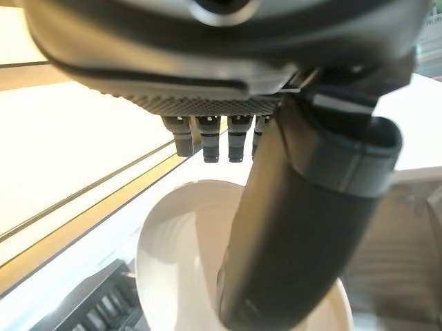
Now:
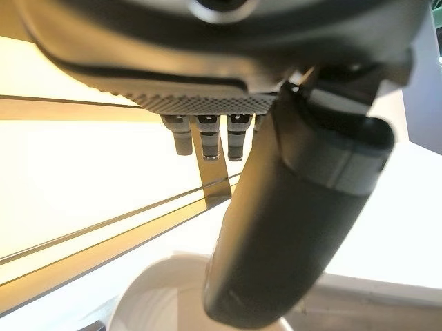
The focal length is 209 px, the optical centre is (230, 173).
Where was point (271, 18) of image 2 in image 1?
on the gripper
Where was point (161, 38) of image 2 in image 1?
on the gripper
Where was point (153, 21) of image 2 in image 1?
on the gripper
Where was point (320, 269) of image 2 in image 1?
on the gripper
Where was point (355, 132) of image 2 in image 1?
on the gripper
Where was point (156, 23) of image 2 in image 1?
on the gripper
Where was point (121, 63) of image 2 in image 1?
on the gripper
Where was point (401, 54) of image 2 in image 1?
on the gripper
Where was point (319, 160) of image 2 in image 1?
on the gripper
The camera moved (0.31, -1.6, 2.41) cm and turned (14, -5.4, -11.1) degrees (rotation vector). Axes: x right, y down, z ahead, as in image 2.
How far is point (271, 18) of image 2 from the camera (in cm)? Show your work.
In image 1: it moves with the camera, so can't triangulate
Estimated depth ≈ 4.1 cm
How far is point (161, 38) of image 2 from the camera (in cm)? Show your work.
In image 1: it moves with the camera, so can't triangulate
Estimated depth ≈ 4.3 cm
